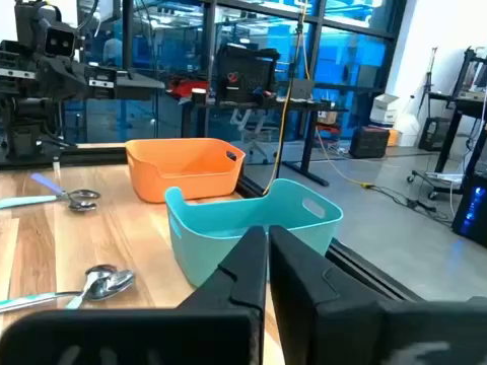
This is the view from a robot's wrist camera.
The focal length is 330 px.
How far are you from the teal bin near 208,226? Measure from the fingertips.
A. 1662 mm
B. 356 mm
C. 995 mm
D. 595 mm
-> B.
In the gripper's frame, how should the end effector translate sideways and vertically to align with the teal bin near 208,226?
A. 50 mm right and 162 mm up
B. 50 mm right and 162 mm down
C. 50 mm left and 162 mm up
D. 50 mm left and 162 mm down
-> D.
